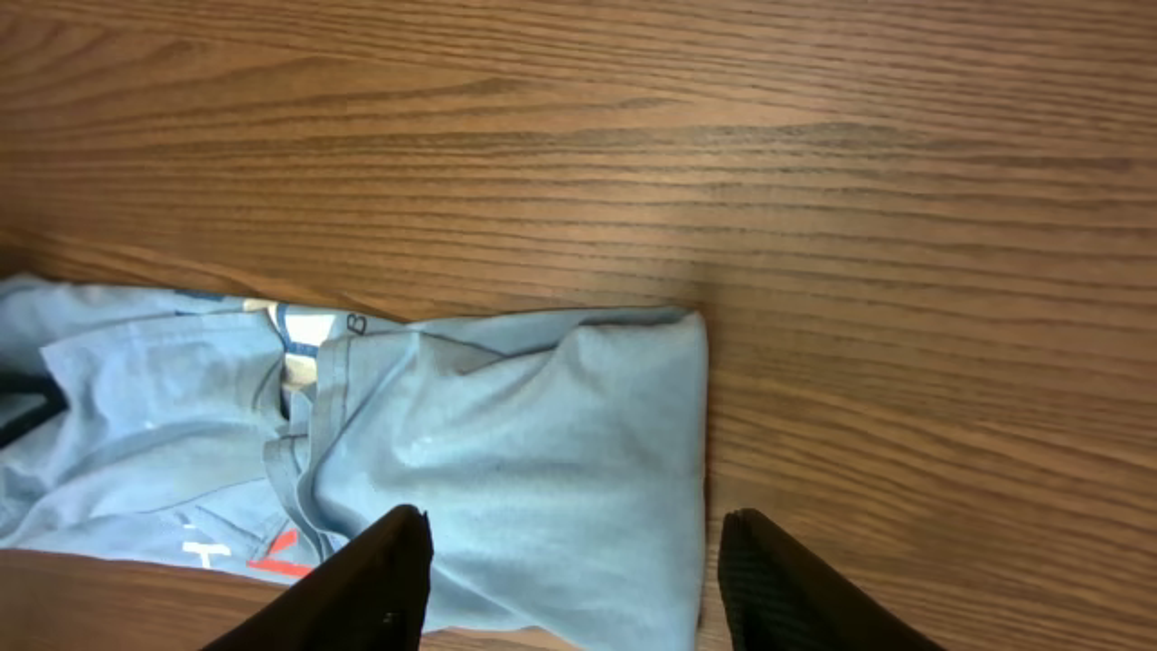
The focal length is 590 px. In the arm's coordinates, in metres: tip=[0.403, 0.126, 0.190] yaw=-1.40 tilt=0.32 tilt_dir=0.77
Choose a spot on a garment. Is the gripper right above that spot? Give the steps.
Garment: pixel (272, 418)
Going straight down, the gripper lands at: (647, 338)
Offset right in the image ≈ -0.194 m
Offset up in the image ≈ -0.051 m
Image right, in the arm's axes = (cos(yaw), sin(yaw)) = (cos(-1.40), sin(-1.40)) = (0.170, -0.985)
Image up, in the arm's axes = (-sin(yaw), cos(yaw)) = (0.985, 0.170)
Move = offset right × image right + offset up × image up = -0.194 × (0.170, -0.985) + (-0.051) × (0.985, 0.170) = (-0.083, 0.182) m
Goal = tip + move = (0.403, 0.126) + (-0.083, 0.182) = (0.320, 0.308) m
Length of the move = √((-0.083)² + 0.182²) = 0.200 m
Lined up (within 0.02 m)? 0.200 ≥ 0.02, so no
